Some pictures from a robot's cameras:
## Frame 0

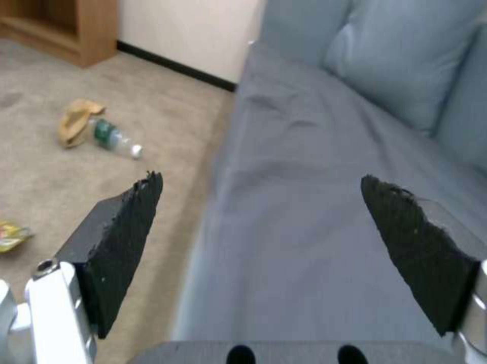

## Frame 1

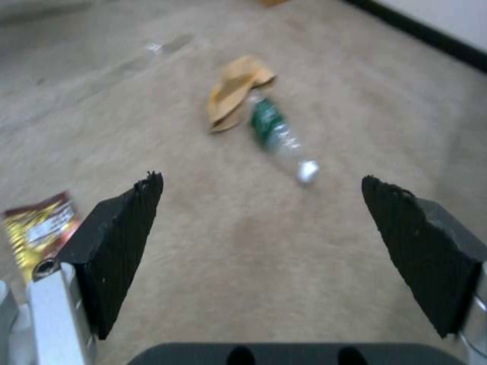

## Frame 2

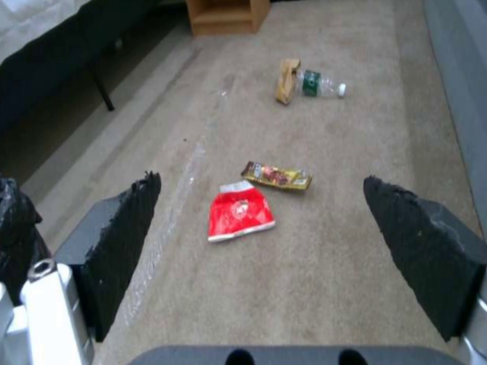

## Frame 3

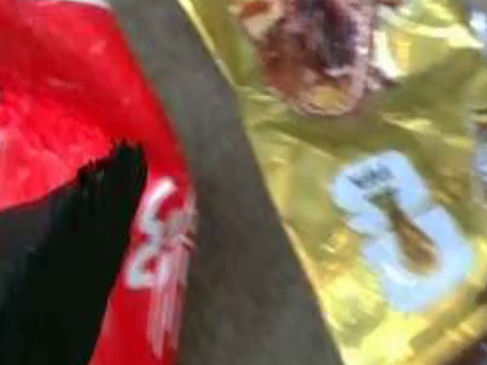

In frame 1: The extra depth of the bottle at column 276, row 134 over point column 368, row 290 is 90 mm.
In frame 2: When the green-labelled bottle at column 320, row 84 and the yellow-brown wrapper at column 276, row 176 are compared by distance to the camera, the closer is the yellow-brown wrapper.
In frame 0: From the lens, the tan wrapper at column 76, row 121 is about 795 mm away.
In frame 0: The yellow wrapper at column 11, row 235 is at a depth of 495 mm.
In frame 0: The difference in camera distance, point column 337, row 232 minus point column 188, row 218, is -442 mm.
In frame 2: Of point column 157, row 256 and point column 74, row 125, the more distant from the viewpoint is point column 74, row 125.
